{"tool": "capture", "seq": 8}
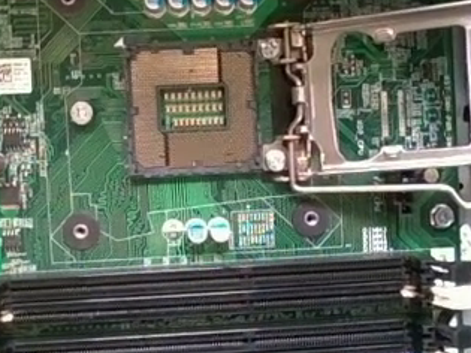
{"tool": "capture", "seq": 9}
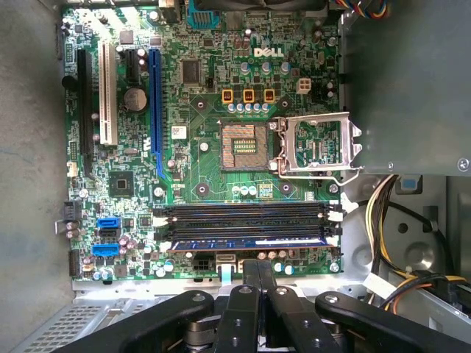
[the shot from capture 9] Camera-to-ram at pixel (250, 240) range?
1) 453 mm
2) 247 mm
2
